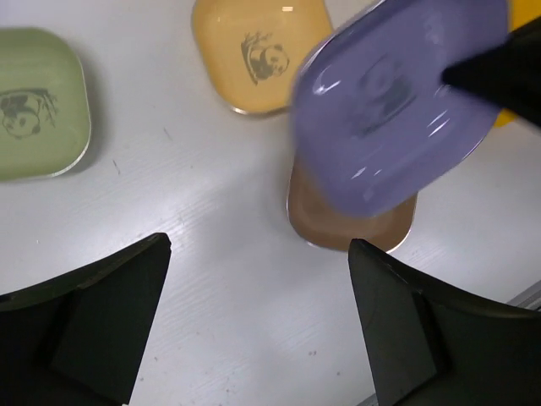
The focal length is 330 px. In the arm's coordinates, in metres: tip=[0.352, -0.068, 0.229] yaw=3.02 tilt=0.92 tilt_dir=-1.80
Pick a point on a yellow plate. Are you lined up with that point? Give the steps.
Yellow plate: pixel (254, 42)
Spot straight below the gripper: (239, 228)
Gap right in the picture ≈ 0.015 m
Gap up in the picture ≈ 0.208 m
Picture right, in the arm's axes = (cos(yaw), sin(yaw)) = (cos(3.02), sin(3.02)) = (-0.993, 0.121)
Picture up, in the arm's axes = (-sin(yaw), cos(yaw)) = (-0.121, -0.993)
Move = gap right * picture right + gap up * picture up = 0.015 * (-0.993, 0.121) + 0.208 * (-0.121, -0.993) = (-0.040, -0.205) m
Target = tip + move = (0.352, -0.068) + (-0.040, -0.205) = (0.312, -0.273) m
Length of the move = sqrt((-0.040)^2 + (-0.205)^2) = 0.209 m
Lined up (within 0.02 m)? 0.209 >= 0.02, so no
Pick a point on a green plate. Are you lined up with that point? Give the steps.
Green plate: pixel (44, 101)
Spot straight below the gripper: (239, 228)
Gap right in the picture ≈ -0.203 m
Gap up in the picture ≈ 0.130 m
Picture right, in the arm's axes = (cos(yaw), sin(yaw)) = (cos(3.02), sin(3.02)) = (-0.993, 0.121)
Picture up, in the arm's axes = (-sin(yaw), cos(yaw)) = (-0.121, -0.993)
Move = gap right * picture right + gap up * picture up = -0.203 * (-0.993, 0.121) + 0.130 * (-0.121, -0.993) = (0.186, -0.154) m
Target = tip + move = (0.352, -0.068) + (0.186, -0.154) = (0.538, -0.222) m
Length of the move = sqrt(0.186^2 + (-0.154)^2) = 0.241 m
Lined up (within 0.02 m)? 0.241 >= 0.02, so no
